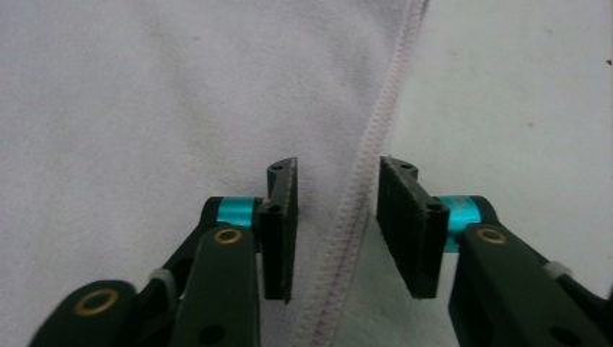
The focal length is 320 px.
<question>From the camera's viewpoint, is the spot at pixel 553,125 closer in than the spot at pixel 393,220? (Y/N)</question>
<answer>N</answer>
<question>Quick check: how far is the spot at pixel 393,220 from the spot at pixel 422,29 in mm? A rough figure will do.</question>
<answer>107</answer>
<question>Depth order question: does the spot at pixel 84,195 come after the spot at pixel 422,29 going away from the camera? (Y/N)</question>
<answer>N</answer>
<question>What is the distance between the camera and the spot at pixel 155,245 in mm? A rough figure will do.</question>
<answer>97</answer>
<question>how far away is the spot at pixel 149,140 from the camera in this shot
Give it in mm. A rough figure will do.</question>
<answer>130</answer>
